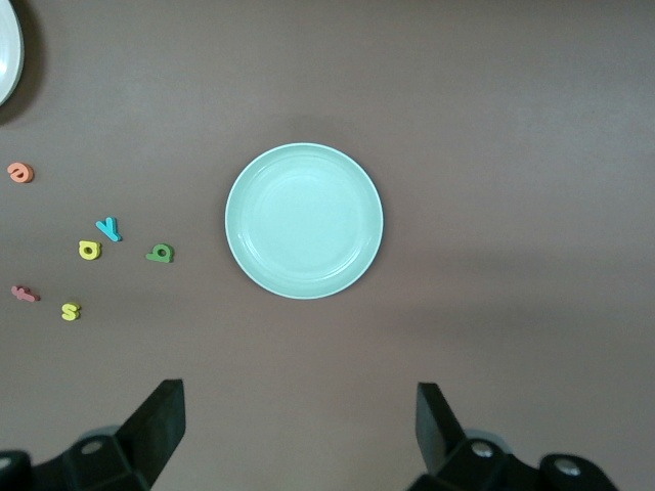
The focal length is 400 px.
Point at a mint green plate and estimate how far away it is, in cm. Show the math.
Location: (303, 212)
Opposite edges: (225, 220), (382, 220)
Span in pixels = 382 - 225 = 157 px
Real span: about 19.8 cm
Depth = focal length * real span / span in pixels = 400 * 19.8 / 157 = 50.4 cm
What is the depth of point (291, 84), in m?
0.492
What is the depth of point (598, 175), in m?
0.506
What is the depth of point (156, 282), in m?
0.547
